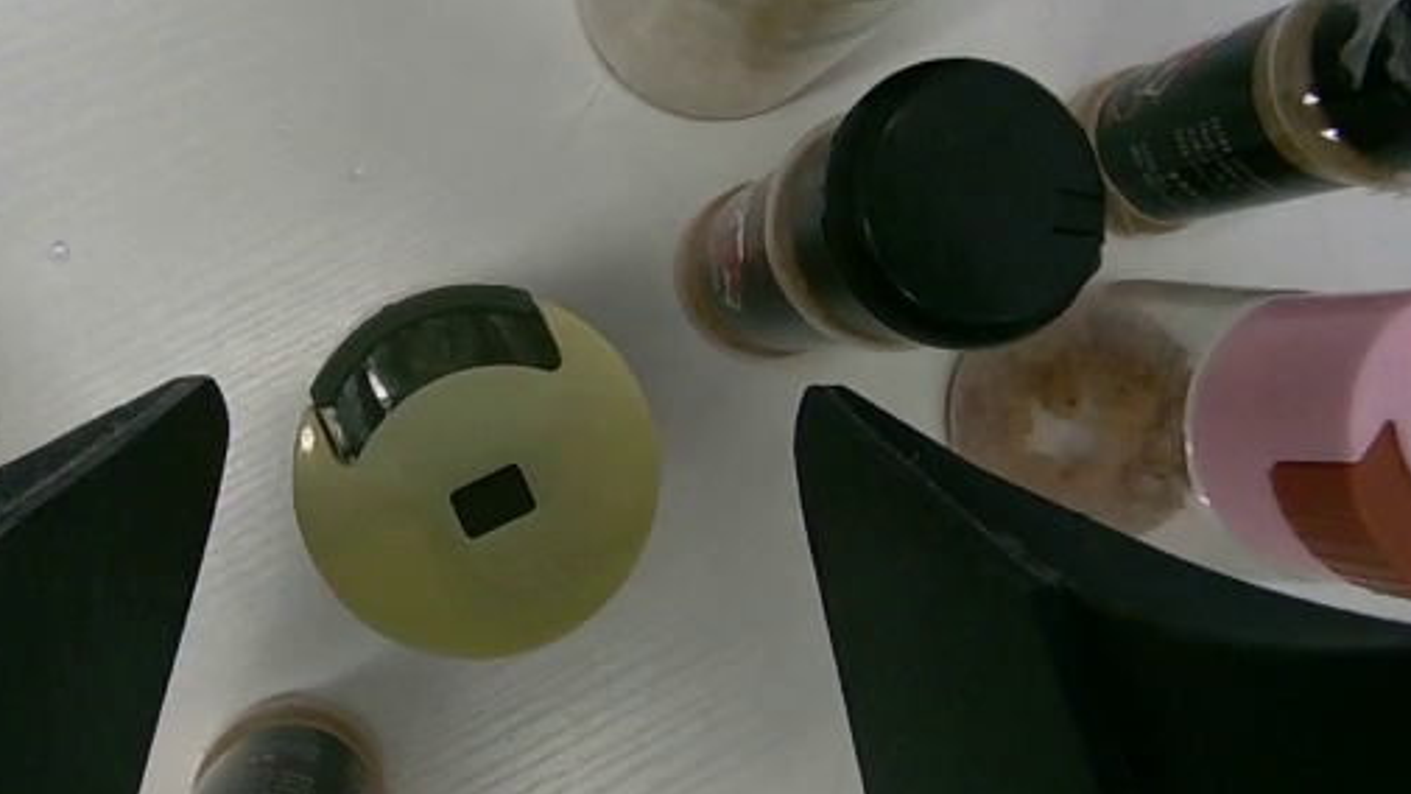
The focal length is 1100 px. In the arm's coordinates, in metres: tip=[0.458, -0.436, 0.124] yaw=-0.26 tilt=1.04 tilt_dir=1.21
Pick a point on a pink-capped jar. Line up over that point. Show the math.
Pink-capped jar: pixel (1267, 431)
Spot straight below the gripper: (510, 405)
Gap right in the picture ≈ 0.113 m
Gap up in the picture ≈ -0.003 m
Picture right, in the arm's axes = (cos(yaw), sin(yaw)) = (cos(-0.26), sin(-0.26)) = (0.966, -0.257)
Picture up, in the arm's axes = (-sin(yaw), cos(yaw)) = (0.257, 0.966)
Move = gap right × picture right + gap up × picture up = 0.113 × (0.966, -0.257) + (-0.003) × (0.257, 0.966) = (0.108, -0.032) m
Goal = tip + move = (0.458, -0.436) + (0.108, -0.032) = (0.566, -0.468) m
Length of the move = √(0.108² + (-0.032)²) = 0.113 m
Lined up to begin with (within 0.02 m)? 0.113 ≥ 0.02, so no
